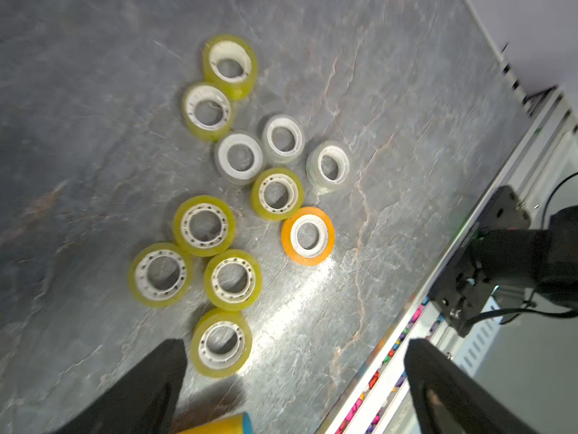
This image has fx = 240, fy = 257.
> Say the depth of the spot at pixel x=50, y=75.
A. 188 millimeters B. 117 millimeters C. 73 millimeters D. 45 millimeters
A.
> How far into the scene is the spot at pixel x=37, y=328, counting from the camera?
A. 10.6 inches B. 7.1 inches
B.
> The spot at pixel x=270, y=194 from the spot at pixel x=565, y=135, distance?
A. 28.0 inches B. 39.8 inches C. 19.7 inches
C.
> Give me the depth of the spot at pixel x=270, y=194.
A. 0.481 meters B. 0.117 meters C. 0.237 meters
C.
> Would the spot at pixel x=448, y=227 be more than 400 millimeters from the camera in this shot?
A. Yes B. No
B.
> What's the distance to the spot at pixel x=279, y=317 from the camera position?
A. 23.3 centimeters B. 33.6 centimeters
A.
